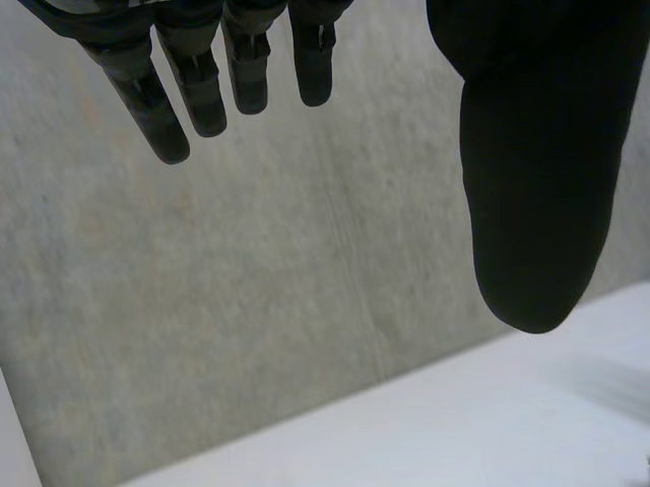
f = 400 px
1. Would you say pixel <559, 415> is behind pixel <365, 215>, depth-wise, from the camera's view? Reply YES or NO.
NO.
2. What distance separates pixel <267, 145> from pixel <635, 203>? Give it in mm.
804
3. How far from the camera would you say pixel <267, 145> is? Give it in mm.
681
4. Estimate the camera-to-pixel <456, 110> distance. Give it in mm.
762
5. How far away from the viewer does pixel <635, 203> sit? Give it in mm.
867
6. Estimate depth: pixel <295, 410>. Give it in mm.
699
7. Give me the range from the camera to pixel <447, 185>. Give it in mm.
761
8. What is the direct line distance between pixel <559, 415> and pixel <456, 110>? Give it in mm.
546
